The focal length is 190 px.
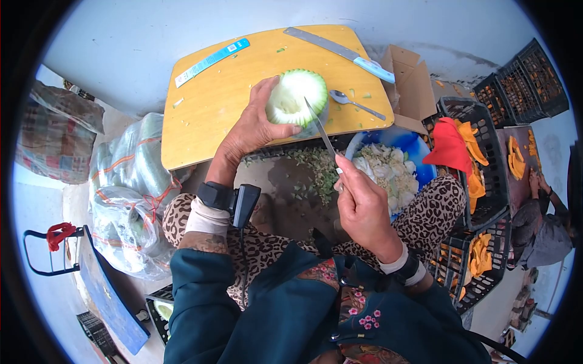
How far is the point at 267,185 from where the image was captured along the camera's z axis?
0.677m

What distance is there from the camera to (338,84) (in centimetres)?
39.1

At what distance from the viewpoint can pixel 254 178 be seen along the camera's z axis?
26.72 inches

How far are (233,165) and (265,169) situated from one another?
16.52 inches

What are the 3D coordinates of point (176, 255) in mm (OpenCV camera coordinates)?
(-178, 100, 218)

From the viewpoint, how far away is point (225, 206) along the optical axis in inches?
10.62

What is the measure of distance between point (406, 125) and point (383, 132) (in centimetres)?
13.5

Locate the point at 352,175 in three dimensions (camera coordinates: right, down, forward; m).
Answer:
(0.068, -0.015, 0.229)

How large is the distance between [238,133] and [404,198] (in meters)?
0.618

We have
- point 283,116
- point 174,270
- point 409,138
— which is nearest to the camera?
point 174,270

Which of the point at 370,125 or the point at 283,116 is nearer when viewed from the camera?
the point at 283,116

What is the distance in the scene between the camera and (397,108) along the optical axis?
68.6cm

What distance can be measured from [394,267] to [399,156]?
20.08 inches

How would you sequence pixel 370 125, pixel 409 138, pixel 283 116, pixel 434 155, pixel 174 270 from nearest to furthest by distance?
pixel 174 270 < pixel 283 116 < pixel 370 125 < pixel 434 155 < pixel 409 138

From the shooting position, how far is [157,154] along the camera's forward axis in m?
0.466

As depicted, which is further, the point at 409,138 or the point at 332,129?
the point at 409,138

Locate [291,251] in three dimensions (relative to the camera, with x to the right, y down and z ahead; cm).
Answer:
(-1.4, 13.4, 37.4)

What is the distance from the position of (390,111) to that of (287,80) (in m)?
0.262

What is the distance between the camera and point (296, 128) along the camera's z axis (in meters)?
0.271

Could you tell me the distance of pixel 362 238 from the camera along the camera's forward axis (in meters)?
0.232

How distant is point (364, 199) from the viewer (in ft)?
0.720

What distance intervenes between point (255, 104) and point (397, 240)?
30.1cm

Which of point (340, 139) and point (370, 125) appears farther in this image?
point (340, 139)
